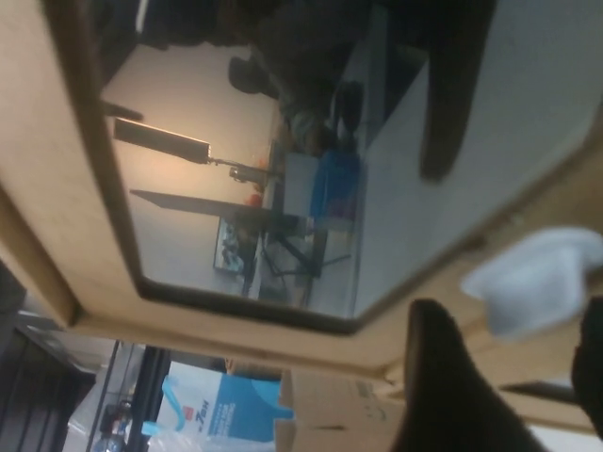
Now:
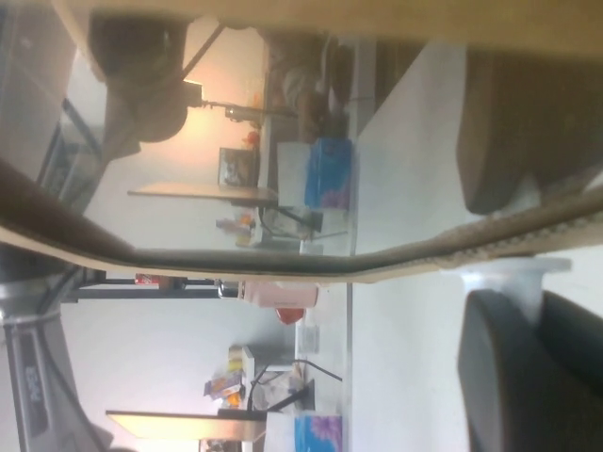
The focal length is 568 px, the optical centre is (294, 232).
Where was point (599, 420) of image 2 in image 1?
on the gripper
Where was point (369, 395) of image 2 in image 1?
out of view
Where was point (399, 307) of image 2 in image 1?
out of view
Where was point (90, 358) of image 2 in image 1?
out of view
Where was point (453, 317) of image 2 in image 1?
out of view
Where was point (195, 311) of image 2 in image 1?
out of view
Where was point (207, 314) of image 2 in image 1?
out of view
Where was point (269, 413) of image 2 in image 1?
out of view
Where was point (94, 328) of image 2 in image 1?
out of view
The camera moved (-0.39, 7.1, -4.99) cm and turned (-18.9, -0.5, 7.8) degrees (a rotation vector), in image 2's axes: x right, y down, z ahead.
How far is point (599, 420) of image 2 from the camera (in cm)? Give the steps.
Same point in image 1: it moves with the camera, so can't triangulate
Estimated depth ≈ 7.4 cm
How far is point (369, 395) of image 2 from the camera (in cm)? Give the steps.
Same point in image 1: out of view, so can't triangulate
Estimated depth ≈ 85.7 cm
